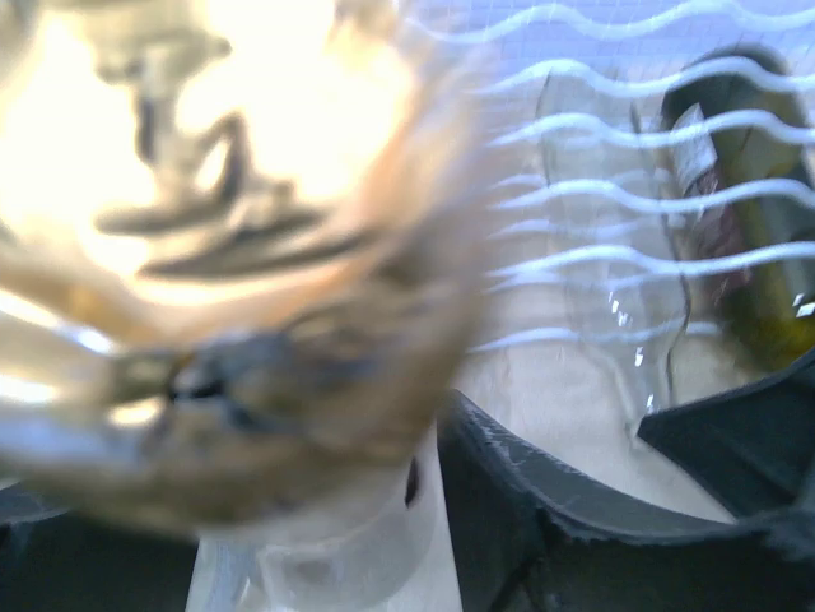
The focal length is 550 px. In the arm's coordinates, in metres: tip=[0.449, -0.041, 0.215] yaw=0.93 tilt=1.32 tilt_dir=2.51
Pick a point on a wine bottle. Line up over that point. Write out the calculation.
Wine bottle: at (781, 300)
Going straight down, the gripper lands at: (359, 511)
Gap right in the picture: about 0.232 m
Gap up in the picture: about 0.094 m
Picture right, in the arm's axes = (cos(yaw), sin(yaw)) = (cos(0.93), sin(0.93)) = (0.598, 0.802)
Picture up, in the arm's axes = (-sin(yaw), cos(yaw)) = (-0.802, 0.598)
Move = gap right * picture right + gap up * picture up = 0.232 * (0.598, 0.802) + 0.094 * (-0.802, 0.598) = (0.063, 0.242) m
Goal = tip + move = (0.449, -0.041) + (0.063, 0.242) = (0.512, 0.201) m
Distance to move = sqrt(0.063^2 + 0.242^2) = 0.250 m
Lined up before the move (within 0.02 m)? 0.250 >= 0.02, so no
